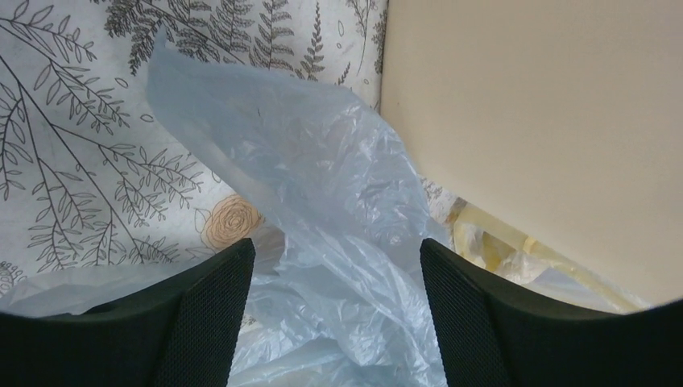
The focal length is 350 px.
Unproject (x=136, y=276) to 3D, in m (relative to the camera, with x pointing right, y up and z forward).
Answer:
(-0.105, -0.040, 0.174)

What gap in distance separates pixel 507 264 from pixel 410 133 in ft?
1.349

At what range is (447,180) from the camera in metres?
0.236

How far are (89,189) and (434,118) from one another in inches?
7.33

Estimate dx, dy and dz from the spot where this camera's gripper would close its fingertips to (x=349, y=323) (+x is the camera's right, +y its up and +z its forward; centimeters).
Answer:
(0.6, -5.6, 5.6)

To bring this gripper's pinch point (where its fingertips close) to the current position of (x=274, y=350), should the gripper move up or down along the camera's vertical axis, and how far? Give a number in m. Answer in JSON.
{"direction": "down", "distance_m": 0.079}

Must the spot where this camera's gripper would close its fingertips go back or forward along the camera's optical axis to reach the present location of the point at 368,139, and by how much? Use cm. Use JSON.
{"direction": "forward", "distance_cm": 4.1}

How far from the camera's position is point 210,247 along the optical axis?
20.2cm

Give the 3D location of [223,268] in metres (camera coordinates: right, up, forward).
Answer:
(-0.038, -0.023, 0.110)

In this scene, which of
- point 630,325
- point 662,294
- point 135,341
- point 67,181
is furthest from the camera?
point 662,294

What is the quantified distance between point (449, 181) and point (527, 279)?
0.410 meters

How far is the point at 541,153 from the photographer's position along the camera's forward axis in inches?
6.90

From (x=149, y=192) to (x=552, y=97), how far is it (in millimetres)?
194

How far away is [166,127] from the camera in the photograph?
15.2 centimetres

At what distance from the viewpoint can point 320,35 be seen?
19.1 cm

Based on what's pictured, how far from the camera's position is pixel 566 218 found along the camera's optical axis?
18.2cm

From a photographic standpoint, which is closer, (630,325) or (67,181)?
(630,325)

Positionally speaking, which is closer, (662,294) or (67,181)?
(67,181)

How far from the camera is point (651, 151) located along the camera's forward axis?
13.9 cm

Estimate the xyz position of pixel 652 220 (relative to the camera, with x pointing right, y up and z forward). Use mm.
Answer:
(135, -10, 149)

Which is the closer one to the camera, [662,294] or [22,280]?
[22,280]

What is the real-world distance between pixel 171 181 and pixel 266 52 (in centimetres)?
7.9

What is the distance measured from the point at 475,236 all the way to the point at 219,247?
0.496 m

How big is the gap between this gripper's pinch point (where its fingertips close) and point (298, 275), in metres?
0.067

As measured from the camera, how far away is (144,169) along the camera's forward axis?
0.155m

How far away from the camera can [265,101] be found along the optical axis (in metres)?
0.163

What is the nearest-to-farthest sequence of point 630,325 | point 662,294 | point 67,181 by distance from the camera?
1. point 630,325
2. point 67,181
3. point 662,294
